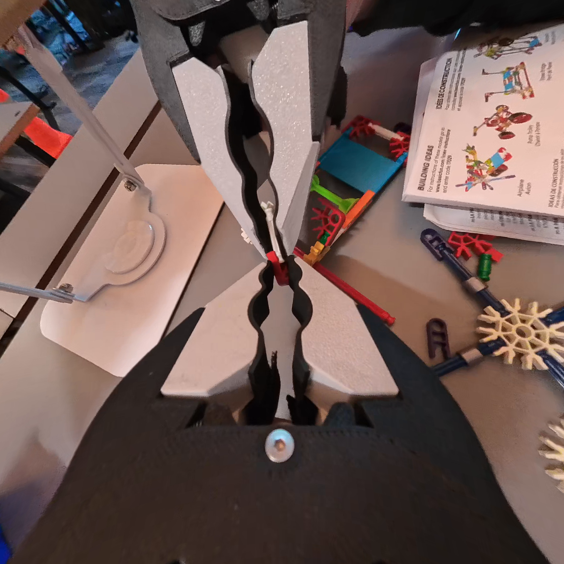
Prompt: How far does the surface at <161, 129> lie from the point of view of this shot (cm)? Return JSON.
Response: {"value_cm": 32.9}

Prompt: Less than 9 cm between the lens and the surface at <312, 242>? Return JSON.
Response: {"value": false}

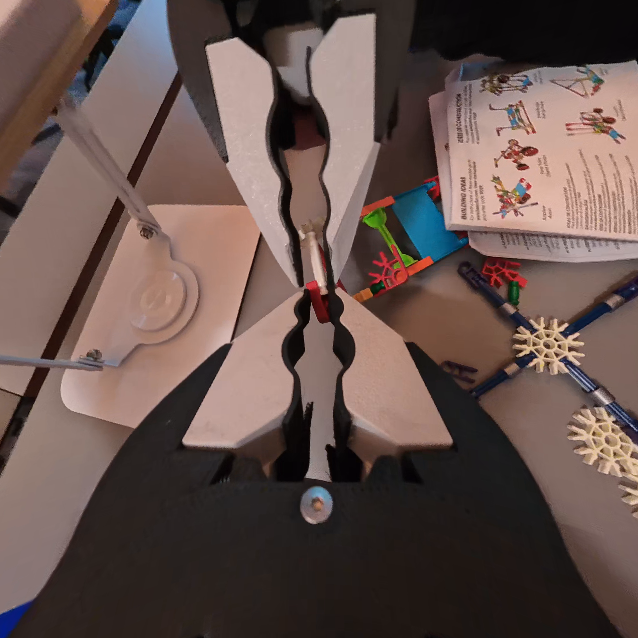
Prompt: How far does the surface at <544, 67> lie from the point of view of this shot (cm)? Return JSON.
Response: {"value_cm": 22.7}

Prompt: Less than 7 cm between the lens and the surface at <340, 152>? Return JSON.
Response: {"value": false}

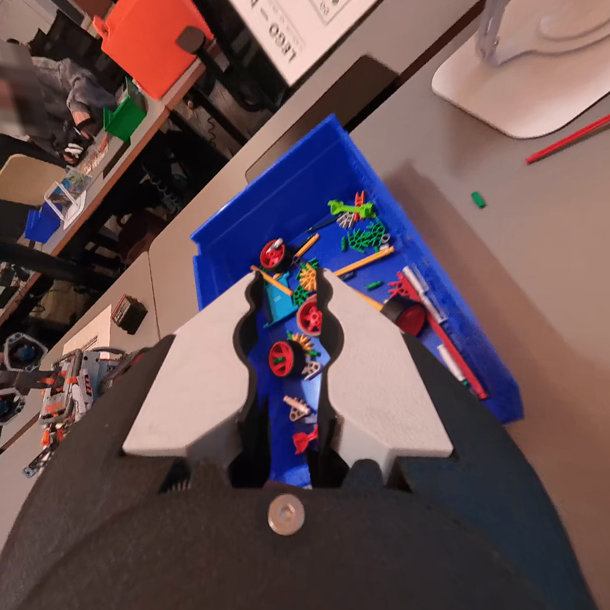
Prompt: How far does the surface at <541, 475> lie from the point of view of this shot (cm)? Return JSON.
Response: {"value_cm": 22.0}

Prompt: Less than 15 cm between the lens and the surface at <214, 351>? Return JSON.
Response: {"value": true}

